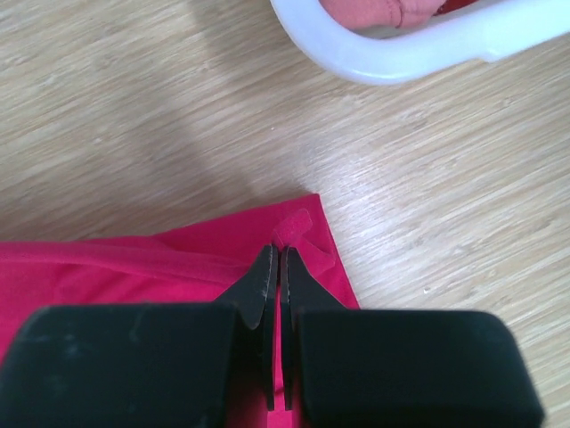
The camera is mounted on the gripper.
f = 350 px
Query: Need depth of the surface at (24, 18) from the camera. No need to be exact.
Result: About 19 centimetres
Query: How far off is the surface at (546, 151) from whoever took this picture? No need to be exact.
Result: About 23 centimetres
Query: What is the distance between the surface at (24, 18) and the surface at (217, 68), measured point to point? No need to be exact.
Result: About 11 centimetres
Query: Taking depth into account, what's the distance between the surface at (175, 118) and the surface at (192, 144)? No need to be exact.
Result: About 2 centimetres
